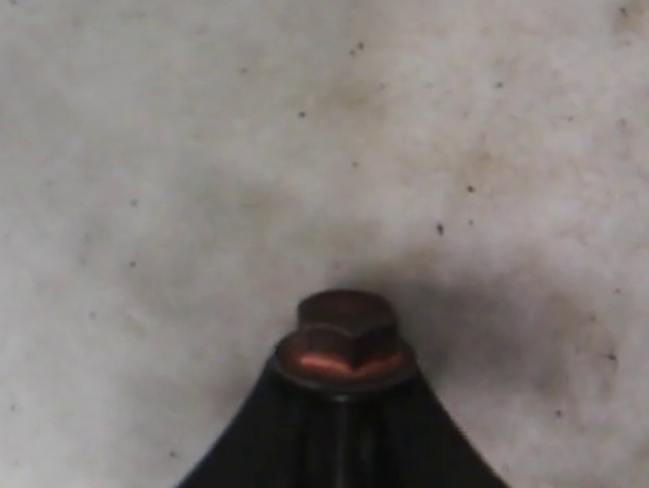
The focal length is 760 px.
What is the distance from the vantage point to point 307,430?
0.337 ft

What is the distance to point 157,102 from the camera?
10.9 cm

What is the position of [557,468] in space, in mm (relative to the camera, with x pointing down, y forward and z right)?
(36, 125, 37)

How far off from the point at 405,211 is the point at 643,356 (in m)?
0.044

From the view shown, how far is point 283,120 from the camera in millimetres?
110

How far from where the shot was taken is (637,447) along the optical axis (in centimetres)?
12.4

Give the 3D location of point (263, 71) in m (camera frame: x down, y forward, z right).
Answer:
(-0.025, 0.108, -0.009)

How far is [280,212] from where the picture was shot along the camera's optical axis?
0.113m

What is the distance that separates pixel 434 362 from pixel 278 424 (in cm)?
3.6

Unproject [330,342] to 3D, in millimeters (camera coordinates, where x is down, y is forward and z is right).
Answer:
(13, 101, 1)

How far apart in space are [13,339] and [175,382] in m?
0.026

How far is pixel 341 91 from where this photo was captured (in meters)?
0.109

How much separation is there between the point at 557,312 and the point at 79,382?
0.075 m

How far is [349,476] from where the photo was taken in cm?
10.5

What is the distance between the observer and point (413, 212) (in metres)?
0.113

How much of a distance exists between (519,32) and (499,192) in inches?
0.92

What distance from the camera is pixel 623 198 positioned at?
113mm

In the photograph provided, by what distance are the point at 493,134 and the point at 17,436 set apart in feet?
0.286
